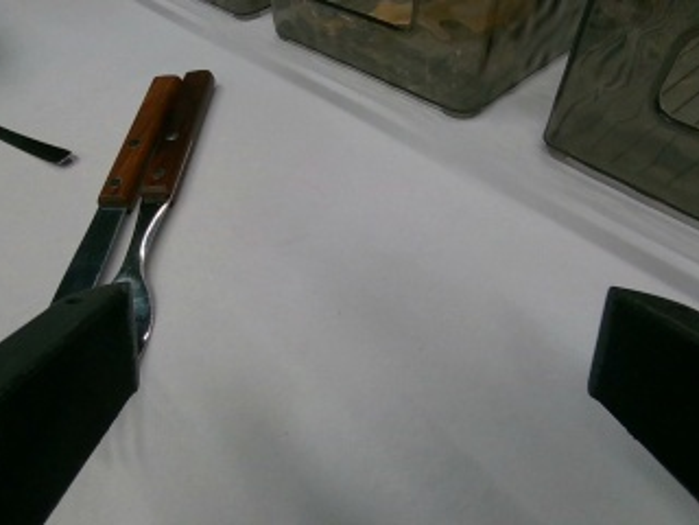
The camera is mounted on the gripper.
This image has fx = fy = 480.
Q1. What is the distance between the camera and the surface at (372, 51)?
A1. 23.8 centimeters

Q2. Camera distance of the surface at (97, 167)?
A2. 22.0 centimeters

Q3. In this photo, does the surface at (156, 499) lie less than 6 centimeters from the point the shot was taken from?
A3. No

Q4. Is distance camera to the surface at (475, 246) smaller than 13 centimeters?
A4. No

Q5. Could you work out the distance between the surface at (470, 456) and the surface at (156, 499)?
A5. 8.5 centimeters

